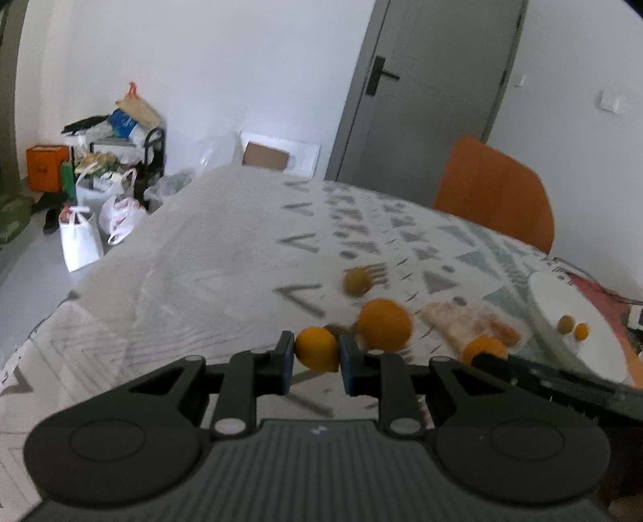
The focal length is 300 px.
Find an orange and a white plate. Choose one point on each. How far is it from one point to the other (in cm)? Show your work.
Orange: pixel (385, 325), depth ≈ 20.8 cm
White plate: pixel (568, 300), depth ≈ 33.6 cm
Gap in the image plane ≈ 33.2 cm
Depth gap = 33.6 − 20.8 = 12.8 cm
Total distance = √(gap in the image plane² + depth gap²) = √(33.2² + 12.8²) = 35.6 cm
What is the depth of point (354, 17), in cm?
115.8
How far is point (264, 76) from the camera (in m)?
1.358
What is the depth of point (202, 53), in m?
1.246
